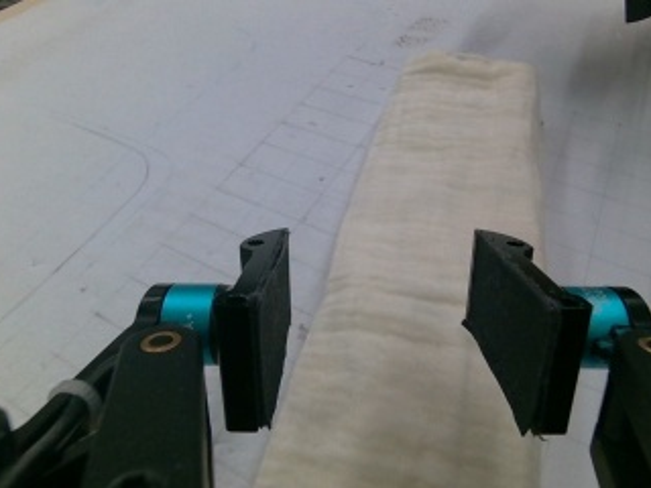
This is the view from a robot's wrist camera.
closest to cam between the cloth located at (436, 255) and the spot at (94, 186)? the cloth located at (436, 255)
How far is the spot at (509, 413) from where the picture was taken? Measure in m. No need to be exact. 0.15 m
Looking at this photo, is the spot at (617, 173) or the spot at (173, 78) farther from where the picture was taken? the spot at (173, 78)
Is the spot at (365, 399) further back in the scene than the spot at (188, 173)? no
